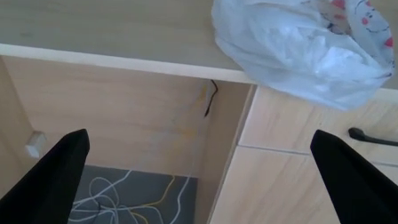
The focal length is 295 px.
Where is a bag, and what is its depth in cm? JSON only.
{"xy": [306, 38], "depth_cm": 32.0}
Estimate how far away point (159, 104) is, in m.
1.066
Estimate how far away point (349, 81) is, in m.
0.339
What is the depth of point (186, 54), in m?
0.412
